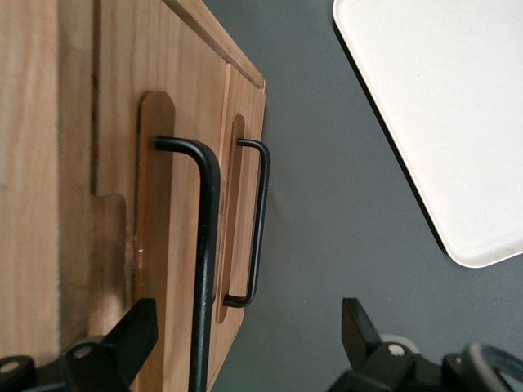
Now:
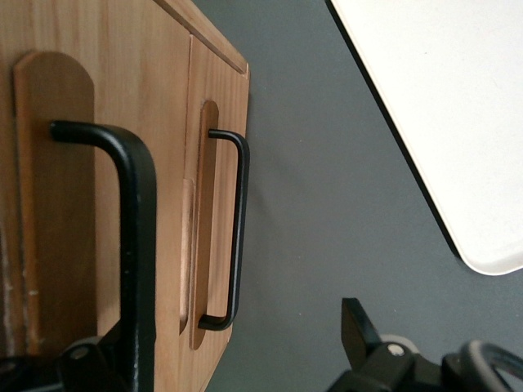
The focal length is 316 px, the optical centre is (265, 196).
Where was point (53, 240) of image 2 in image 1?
[151, 217]
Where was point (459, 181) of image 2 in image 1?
[446, 186]
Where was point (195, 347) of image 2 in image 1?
[220, 321]
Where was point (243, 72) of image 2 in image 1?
[261, 87]
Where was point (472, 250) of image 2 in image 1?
[457, 246]
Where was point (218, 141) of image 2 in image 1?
[243, 148]
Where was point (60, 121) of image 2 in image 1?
[160, 136]
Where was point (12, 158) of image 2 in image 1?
[135, 161]
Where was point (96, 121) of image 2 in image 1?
[175, 135]
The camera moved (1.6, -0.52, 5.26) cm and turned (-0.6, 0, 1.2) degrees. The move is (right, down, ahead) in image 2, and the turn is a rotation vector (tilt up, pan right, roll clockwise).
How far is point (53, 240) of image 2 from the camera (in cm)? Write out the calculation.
In image 1: (151, 217)
Lens distortion: small
With the camera's turn undone = (151, 217) rotated by (0.6, 0, -1.2) degrees = (152, 216)
Parallax in x = 152 - 53 = 99 px
Pixels from centre = 152 - 265 = -113 px
Depth = (focal length * move right - pixels from centre * move ahead) / parallax = (316 * 1.6 - (-113) * 5.26) / 99 = (505.6 - (-594.38)) / 99 = 1099.98 / 99 = 11.1 cm
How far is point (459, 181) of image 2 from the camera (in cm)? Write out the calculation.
In image 1: (446, 186)
Lens distortion: small
With the camera's turn undone = (446, 186) rotated by (0.6, 0, -1.2) degrees = (446, 179)
Parallax in x = 446 - 459 = -13 px
Pixels from centre = 446 - 265 = 181 px
Depth = (focal length * move right - pixels from centre * move ahead) / parallax = (316 * 1.6 - 181 * 5.26) / (-13) = (505.6 - 952.06) / (-13) = -446.46 / (-13) = 34.3 cm
